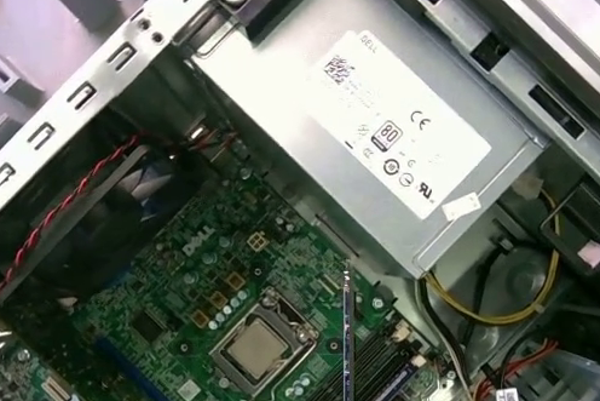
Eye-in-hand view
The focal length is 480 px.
If the small white tag at 463,205 stays put and the processor socket is nudged sideways toward it, is the processor socket nudged right or left? right
Turn this picture upside down. Is the small white tag at 463,205 then on the left or right of the processor socket? left
Relative to the small white tag at 463,205, does the processor socket belong to the background or the foreground of the shot? the background
